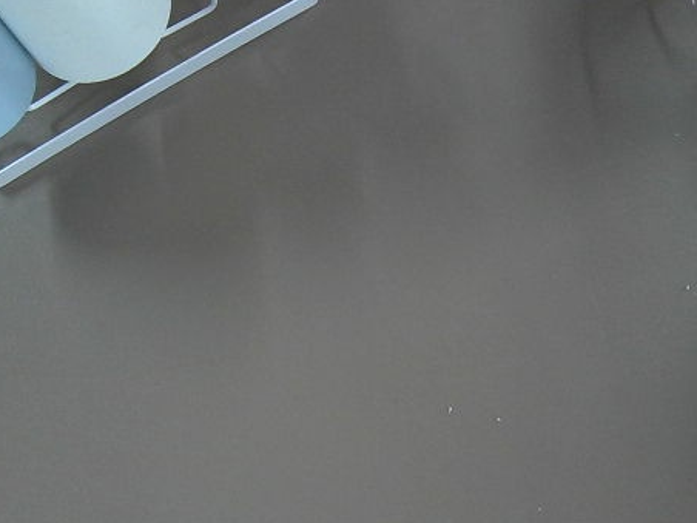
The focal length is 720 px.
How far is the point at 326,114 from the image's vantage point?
1.413ft

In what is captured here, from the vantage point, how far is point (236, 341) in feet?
1.328

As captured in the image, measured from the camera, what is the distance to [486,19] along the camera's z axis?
1.443 ft

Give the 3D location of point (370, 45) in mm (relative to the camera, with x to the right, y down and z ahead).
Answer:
(14, -131, 439)

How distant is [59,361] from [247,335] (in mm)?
108

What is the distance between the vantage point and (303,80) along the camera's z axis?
0.436 meters

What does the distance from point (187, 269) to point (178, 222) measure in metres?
0.028

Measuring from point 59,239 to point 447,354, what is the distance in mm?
234

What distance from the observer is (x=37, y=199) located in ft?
1.396

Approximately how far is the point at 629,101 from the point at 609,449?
203 millimetres

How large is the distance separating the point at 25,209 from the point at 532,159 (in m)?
0.299

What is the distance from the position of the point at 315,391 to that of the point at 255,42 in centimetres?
21.4

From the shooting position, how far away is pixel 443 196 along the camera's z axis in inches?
16.46

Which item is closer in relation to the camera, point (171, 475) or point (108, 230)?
point (171, 475)

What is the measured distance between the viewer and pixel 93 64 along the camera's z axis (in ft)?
1.111

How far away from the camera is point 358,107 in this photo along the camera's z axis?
431 mm

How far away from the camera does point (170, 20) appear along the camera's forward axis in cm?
44.4

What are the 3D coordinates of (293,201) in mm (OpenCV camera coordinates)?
(-32, -35, 421)

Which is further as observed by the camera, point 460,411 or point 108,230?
point 108,230

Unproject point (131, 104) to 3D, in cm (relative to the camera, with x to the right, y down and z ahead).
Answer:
(-12.9, -9.4, 43.2)
